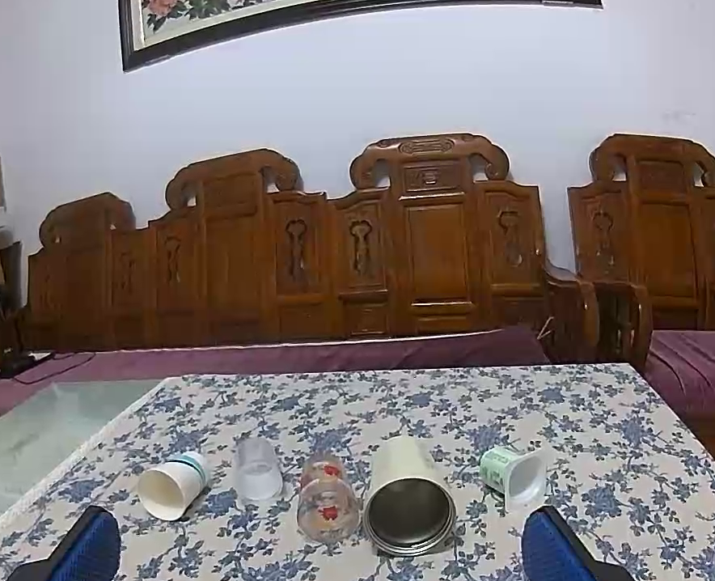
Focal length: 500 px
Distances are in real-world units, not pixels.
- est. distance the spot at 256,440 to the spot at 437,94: 137 cm
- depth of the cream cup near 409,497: 46 cm
